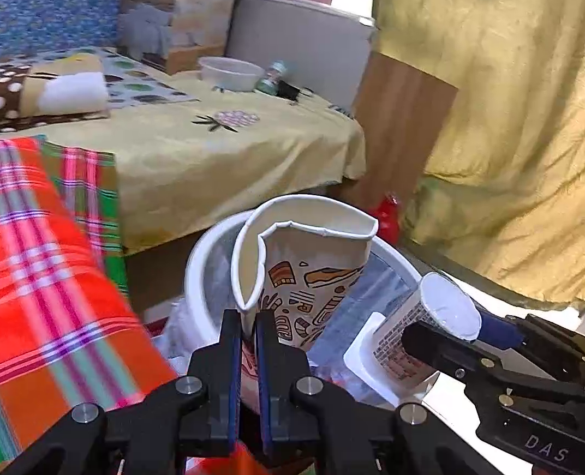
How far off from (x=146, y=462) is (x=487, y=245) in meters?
1.169

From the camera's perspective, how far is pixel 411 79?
0.888 m

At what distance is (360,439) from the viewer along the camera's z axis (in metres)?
0.061

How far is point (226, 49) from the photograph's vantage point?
4.083 feet

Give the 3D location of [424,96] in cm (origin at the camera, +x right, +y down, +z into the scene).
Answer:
(40.4, -41.3, 88.5)

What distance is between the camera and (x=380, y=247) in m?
0.371

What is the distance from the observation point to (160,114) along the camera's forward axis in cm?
69.8

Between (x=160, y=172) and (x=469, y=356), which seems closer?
(x=469, y=356)

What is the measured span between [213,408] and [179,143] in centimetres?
60.8

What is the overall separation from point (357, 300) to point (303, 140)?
54.9cm

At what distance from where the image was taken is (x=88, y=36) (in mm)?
1017

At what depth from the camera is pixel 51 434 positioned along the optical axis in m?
0.050

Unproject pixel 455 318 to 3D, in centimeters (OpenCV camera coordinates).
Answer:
(8.8, 4.3, 16.1)

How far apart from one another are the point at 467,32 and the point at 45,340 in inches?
45.59

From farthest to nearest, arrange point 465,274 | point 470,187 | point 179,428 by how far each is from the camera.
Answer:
point 465,274
point 470,187
point 179,428

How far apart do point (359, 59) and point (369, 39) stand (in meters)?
0.077

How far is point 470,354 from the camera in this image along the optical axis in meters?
0.135

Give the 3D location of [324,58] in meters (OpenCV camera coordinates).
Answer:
(0.123, -0.606, 1.032)

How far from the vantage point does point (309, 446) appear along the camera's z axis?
0.066 metres

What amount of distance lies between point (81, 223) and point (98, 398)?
0.300 meters

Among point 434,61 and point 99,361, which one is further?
point 434,61

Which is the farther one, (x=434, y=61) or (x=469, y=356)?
(x=434, y=61)

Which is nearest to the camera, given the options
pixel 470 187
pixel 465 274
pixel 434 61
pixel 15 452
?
pixel 15 452
